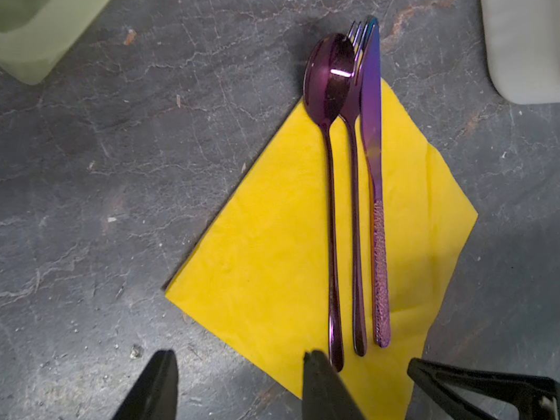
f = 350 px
Taking x to grow rightward, would the offset dx = x_object - x_centre for the knife at (373, 128) be negative or positive? -> Positive
As the wrist camera sees it, which direction, right or left, brings the gripper toward contact with the purple spoon at (330, 85)? -> Right
If a wipe transition reveals the image starting from the right edge, is the gripper revealed before or after the purple spoon at (330, 85)? -> After
